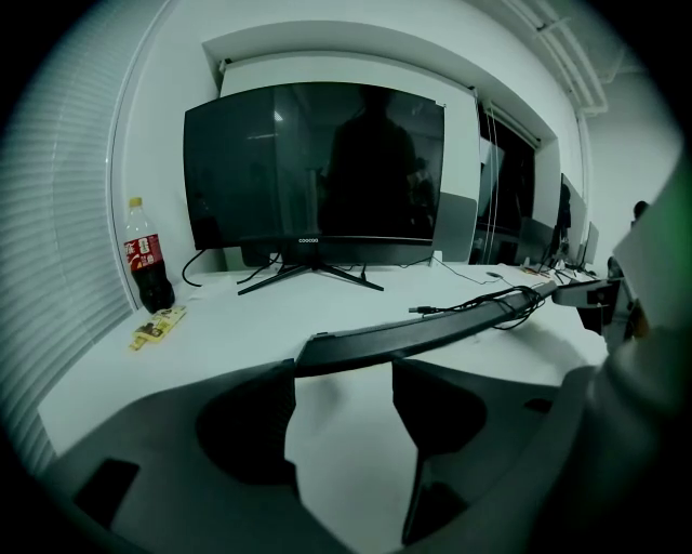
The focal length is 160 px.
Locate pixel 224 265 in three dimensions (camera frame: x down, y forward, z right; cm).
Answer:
(-5.7, 64.6, -55.1)

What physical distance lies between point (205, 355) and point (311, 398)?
0.537 feet

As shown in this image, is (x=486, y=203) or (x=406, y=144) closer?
(x=406, y=144)

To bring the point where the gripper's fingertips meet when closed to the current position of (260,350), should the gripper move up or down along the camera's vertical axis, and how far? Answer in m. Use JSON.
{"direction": "down", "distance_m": 0.045}

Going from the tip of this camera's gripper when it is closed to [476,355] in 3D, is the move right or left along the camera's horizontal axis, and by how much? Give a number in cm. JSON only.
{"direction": "right", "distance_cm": 17.0}

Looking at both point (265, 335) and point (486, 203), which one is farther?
point (486, 203)

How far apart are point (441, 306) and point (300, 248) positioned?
391mm

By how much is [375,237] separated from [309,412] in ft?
1.145

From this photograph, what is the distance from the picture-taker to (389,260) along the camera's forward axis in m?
0.530

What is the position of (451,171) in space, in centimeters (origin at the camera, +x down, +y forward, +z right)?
(-51.1, 61.9, 50.7)

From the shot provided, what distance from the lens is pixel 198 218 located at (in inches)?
12.20

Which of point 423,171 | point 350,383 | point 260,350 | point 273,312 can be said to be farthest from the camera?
point 423,171

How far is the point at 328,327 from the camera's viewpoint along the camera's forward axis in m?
0.249

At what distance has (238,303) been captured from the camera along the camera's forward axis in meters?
0.303

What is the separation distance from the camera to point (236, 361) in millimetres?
173

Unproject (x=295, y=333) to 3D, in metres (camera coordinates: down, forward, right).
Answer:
(0.084, 0.233, -0.074)

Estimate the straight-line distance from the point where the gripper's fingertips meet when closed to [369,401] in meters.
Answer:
0.077

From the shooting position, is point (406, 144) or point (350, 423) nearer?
point (350, 423)

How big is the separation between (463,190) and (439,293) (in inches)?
26.52

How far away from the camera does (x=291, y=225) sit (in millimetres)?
347

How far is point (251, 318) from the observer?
261mm

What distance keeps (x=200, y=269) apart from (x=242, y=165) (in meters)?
0.443

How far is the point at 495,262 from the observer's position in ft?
2.679

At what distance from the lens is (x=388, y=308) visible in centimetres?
29.8

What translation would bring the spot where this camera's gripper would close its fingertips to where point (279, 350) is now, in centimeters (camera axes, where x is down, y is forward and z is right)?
(4.3, 9.0, -9.6)

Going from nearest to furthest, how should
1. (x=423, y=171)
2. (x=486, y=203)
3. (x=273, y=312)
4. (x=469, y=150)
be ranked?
(x=273, y=312)
(x=423, y=171)
(x=469, y=150)
(x=486, y=203)

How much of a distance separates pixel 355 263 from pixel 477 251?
0.866m
